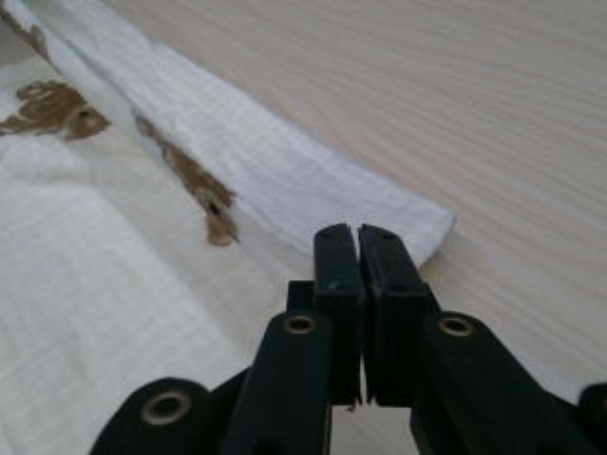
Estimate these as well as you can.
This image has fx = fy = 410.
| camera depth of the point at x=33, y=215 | 20.2 cm |
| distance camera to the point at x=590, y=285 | 16.3 cm |
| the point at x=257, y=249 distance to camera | 18.0 cm |
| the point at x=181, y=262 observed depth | 18.0 cm |
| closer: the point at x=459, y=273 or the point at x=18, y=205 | the point at x=459, y=273 |
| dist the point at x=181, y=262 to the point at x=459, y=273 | 11.9 cm |
